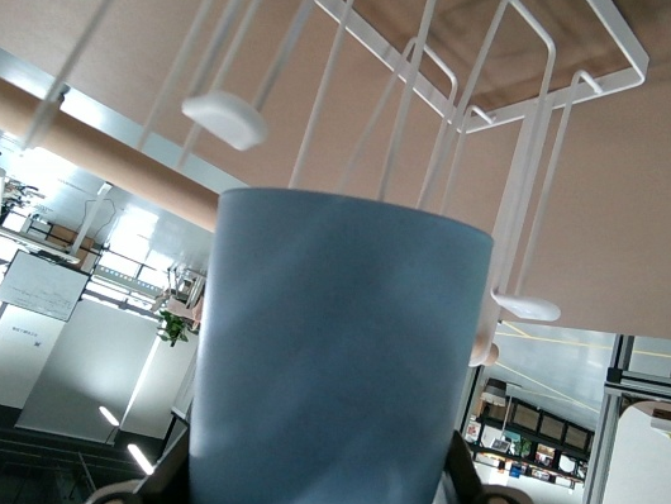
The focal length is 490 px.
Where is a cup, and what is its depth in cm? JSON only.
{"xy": [336, 381], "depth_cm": 10.3}
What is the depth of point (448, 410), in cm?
11.8
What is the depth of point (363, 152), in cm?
46.9
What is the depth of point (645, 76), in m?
0.272
